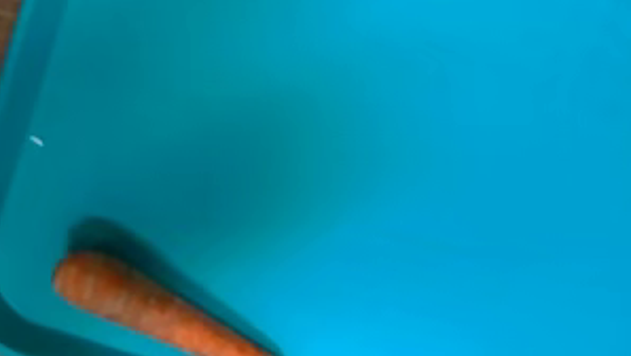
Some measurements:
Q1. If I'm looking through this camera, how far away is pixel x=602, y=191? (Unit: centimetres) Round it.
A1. around 36 centimetres

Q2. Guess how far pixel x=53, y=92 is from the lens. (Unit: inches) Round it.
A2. around 13 inches

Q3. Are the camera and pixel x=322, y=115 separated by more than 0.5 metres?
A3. no

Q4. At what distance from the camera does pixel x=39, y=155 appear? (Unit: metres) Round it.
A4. around 0.33 metres

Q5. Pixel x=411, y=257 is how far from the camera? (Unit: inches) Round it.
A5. around 14 inches

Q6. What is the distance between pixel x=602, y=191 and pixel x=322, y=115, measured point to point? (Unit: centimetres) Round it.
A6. around 15 centimetres

